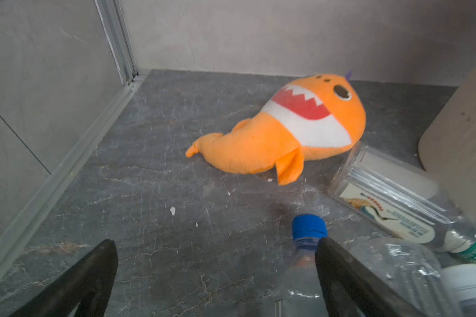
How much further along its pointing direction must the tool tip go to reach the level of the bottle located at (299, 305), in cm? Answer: 3.8 cm
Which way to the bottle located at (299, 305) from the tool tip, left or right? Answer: Right
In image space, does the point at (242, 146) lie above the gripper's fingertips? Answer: Yes
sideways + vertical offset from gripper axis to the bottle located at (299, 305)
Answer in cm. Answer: Right: 7.4 cm, then down: 12.0 cm
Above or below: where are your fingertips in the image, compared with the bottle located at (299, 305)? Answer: Above
